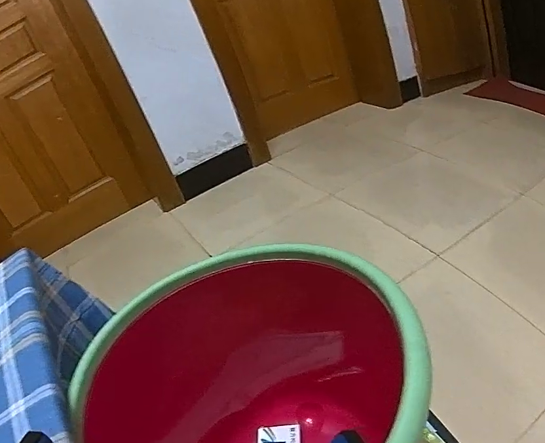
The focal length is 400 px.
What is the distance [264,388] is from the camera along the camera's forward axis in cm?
41.3

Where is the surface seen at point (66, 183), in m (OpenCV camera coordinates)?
(-0.883, -0.208, 1.612)

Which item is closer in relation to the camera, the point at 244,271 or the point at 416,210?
the point at 244,271

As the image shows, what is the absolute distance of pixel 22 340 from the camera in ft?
0.878

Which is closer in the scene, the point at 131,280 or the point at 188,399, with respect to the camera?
the point at 188,399

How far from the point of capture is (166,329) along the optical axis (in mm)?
325

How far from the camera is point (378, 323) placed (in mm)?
259

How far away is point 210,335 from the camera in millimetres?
350

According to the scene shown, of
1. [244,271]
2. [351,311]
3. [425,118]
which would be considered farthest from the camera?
[425,118]

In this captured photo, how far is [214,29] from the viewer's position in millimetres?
1515

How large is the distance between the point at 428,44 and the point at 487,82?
0.545 metres

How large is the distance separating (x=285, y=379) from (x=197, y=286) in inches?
6.26

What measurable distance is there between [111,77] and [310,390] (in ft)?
4.454

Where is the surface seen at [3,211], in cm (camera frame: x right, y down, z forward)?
(-115.7, -10.6, 149.5)

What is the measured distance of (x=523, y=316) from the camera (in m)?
0.827

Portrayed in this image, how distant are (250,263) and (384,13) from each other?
80.70 inches

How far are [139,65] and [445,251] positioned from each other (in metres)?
1.219

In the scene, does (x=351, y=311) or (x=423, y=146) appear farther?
(x=423, y=146)

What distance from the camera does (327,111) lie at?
2.188 meters

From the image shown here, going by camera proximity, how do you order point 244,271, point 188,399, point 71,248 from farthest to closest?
point 71,248
point 188,399
point 244,271

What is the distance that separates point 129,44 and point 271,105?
0.816m

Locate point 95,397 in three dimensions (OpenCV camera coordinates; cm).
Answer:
(-13.0, 12.8, 25.7)

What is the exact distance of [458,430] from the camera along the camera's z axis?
2.111ft
